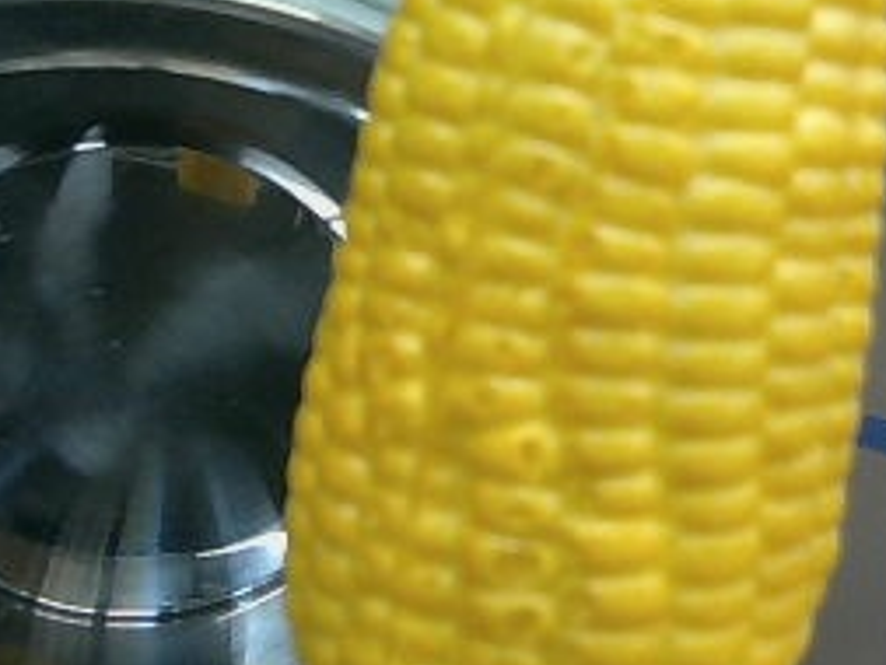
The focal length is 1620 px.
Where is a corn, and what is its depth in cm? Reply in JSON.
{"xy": [583, 397], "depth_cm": 11.7}
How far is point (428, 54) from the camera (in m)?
0.120
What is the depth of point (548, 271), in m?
0.116
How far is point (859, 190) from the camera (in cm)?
11.9
